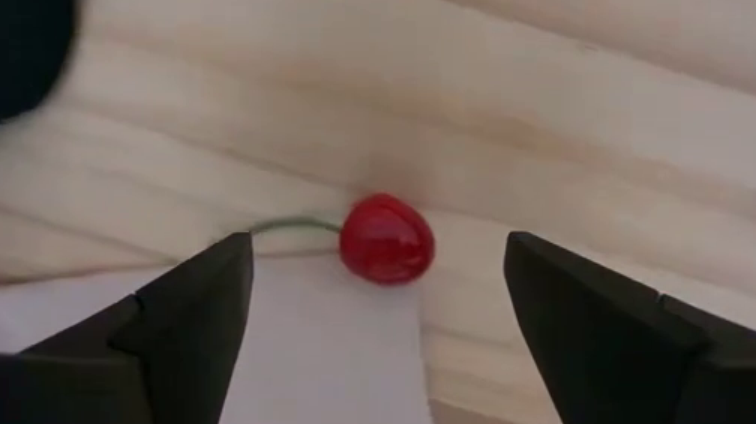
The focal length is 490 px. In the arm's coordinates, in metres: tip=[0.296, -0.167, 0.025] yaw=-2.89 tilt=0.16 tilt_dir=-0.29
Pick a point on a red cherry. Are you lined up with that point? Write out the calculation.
Red cherry: pixel (387, 238)
Spot straight below the gripper: (393, 212)
Error right in the image ≈ -0.001 m
Error up in the image ≈ -0.007 m
Image right, in the arm's axes = (cos(yaw), sin(yaw)) = (cos(-2.89), sin(-2.89)) = (-0.969, -0.249)
Image up, in the arm's axes = (-sin(yaw), cos(yaw)) = (0.249, -0.969)
Move = error right * image right + error up * image up = -0.001 * (-0.969, -0.249) + (-0.007) * (0.249, -0.969) = (-0.001, 0.007) m
New position = tip + move = (0.296, -0.167) + (-0.001, 0.007) = (0.295, -0.160) m
Length of the move = sqrt((-0.001)^2 + 0.007^2) = 0.007 m
Lined up (within 0.02 m)? 0.007 < 0.02, so yes
